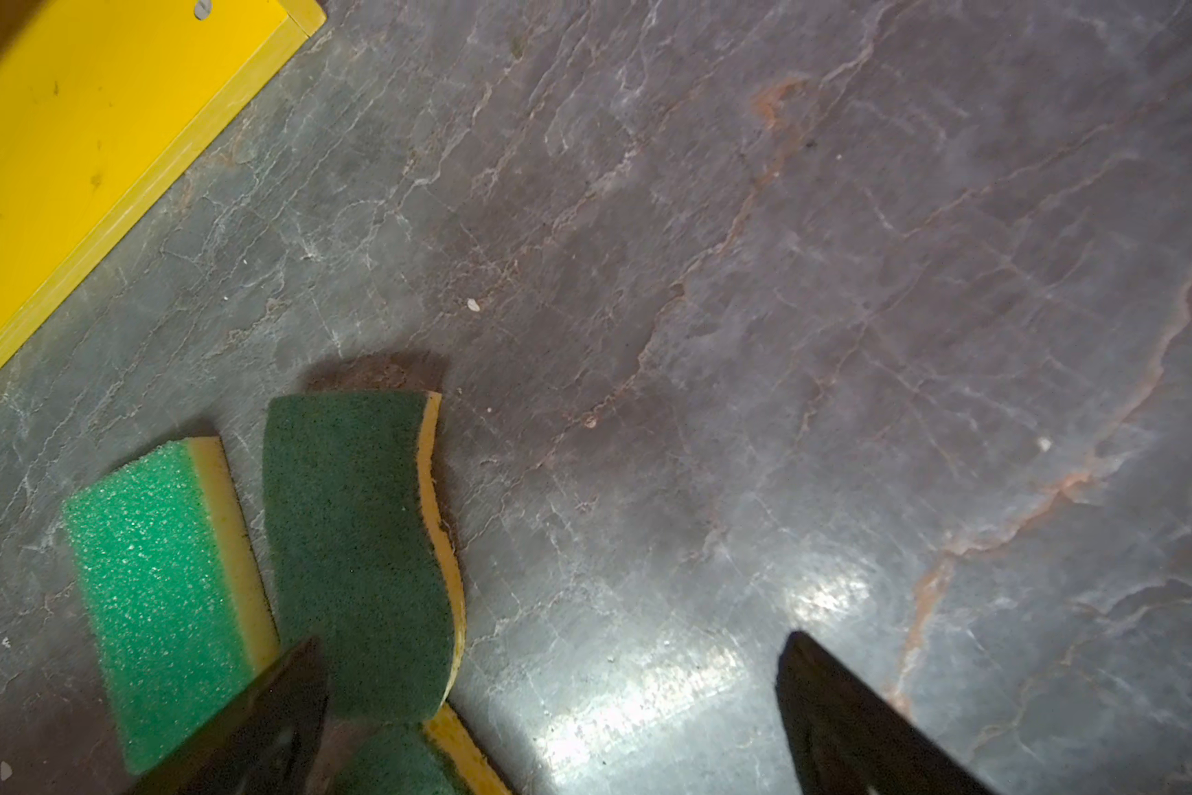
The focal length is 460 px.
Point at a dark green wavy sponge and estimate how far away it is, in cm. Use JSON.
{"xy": [369, 588], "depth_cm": 16.5}
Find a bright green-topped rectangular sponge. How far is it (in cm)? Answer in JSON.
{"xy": [158, 536], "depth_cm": 19.2}
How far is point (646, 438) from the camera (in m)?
0.170
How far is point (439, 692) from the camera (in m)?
0.163
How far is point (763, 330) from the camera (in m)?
0.162
